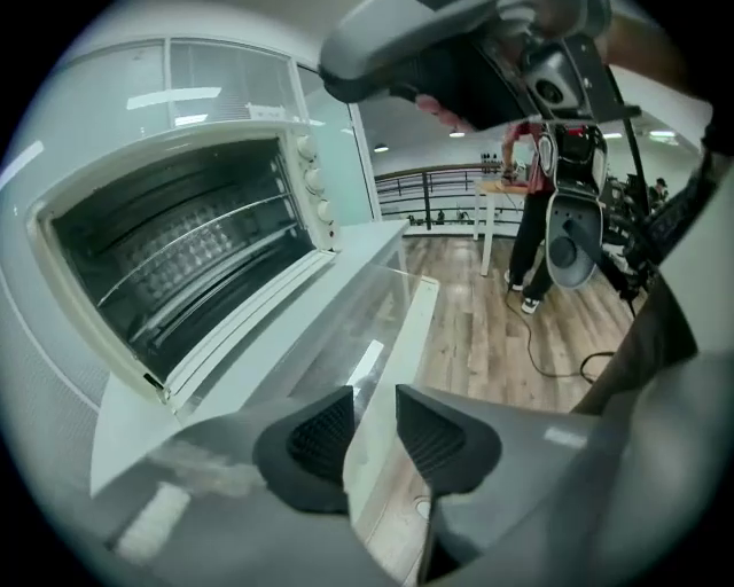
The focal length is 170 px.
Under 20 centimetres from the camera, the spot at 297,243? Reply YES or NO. NO
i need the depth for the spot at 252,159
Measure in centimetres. Roughly 23.1 centimetres from the viewpoint.
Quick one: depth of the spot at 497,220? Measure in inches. Around 78.9 inches.
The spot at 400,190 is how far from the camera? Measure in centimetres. 238.7 centimetres or so.
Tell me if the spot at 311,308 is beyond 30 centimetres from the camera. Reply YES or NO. NO
